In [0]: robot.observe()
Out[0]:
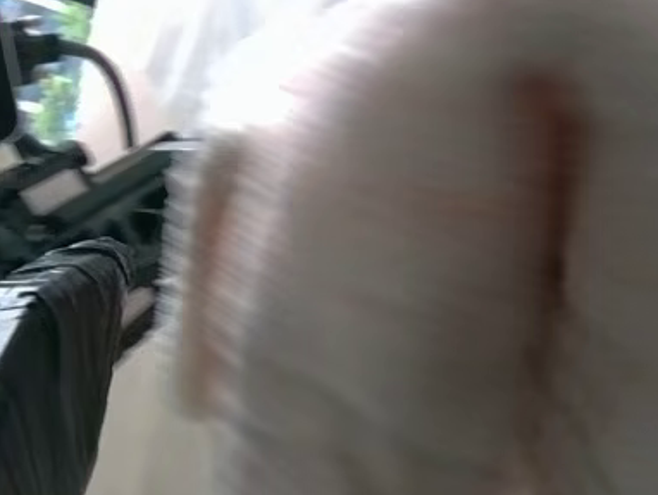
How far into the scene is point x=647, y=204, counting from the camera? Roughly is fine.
5 cm
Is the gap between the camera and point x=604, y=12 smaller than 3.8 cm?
Nope
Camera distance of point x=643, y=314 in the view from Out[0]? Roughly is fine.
5 cm
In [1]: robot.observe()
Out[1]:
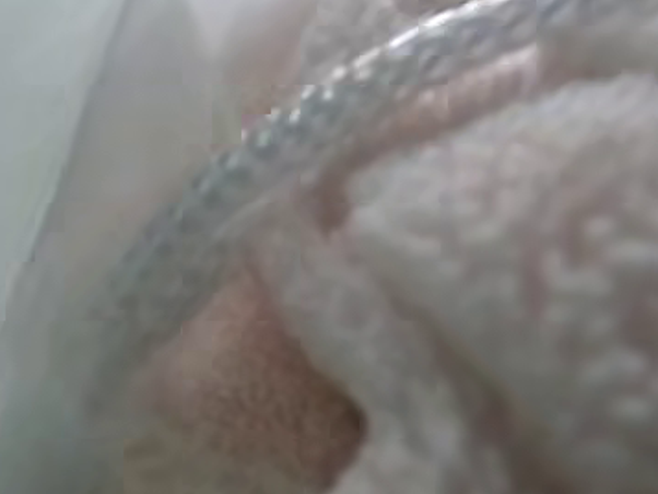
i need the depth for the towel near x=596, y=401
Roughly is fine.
7 cm
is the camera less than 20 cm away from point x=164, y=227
Yep
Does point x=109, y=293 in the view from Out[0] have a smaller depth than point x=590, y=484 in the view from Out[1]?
Nope
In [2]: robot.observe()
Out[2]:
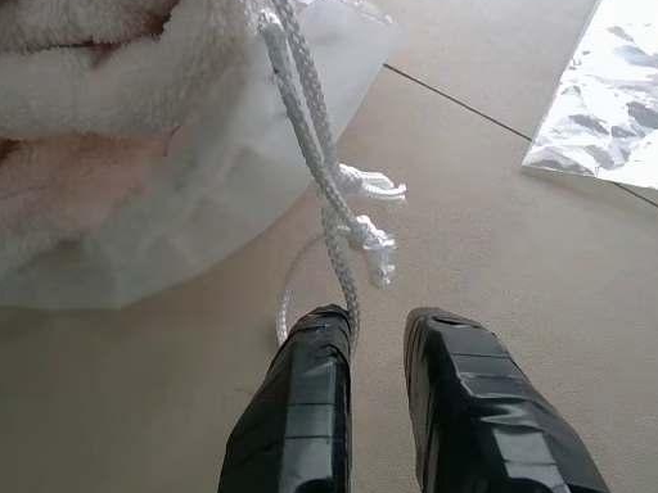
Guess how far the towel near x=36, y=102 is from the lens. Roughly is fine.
9 cm
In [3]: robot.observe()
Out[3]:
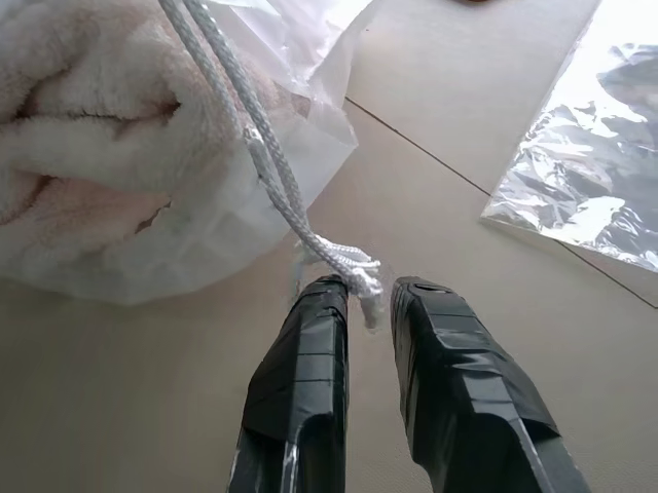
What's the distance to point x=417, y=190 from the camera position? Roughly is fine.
19 cm
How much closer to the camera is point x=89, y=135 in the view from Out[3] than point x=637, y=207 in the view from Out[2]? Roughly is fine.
7 cm
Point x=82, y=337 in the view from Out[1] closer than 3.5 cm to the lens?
Nope
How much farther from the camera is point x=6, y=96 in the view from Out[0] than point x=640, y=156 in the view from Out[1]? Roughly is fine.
11 cm
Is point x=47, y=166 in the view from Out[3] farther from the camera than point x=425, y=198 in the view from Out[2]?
Nope
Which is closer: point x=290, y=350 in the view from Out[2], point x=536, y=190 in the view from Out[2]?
Point x=290, y=350 in the view from Out[2]
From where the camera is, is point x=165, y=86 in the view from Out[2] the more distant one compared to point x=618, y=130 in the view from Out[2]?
Nope
